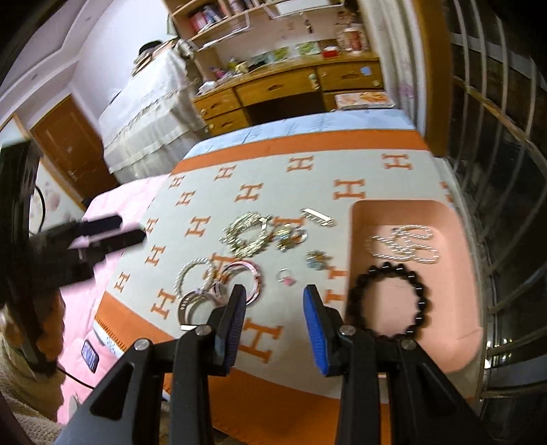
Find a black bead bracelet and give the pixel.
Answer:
(386,266)

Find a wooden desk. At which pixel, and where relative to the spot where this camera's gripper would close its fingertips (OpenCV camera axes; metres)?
(291, 89), offset (0.088, -0.830, 0.807)

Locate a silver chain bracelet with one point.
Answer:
(248, 234)

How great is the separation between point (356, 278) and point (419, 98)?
3.444 ft

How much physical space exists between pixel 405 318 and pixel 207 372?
0.613 ft

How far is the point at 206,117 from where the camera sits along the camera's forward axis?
121.5 centimetres

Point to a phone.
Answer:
[90, 354]

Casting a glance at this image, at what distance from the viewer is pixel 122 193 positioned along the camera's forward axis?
1.066 meters

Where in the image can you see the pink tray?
(455, 308)

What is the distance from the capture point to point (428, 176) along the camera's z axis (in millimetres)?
251

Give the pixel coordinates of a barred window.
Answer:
(496, 171)

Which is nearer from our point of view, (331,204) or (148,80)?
(331,204)

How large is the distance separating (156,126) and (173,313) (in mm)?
1542

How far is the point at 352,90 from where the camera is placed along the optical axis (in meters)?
0.836

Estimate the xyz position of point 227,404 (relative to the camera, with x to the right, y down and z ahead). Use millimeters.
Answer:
(-52, 185, 171)

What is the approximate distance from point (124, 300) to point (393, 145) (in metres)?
0.594

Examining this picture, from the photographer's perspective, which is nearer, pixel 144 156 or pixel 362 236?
pixel 362 236

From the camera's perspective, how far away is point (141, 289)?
32.1cm

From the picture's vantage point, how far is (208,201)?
396 millimetres

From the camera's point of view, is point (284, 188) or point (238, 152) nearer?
point (284, 188)

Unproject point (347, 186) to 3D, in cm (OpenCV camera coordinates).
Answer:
(10.9, -7.4, 29.6)

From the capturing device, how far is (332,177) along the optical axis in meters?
0.317

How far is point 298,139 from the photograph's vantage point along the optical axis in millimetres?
424
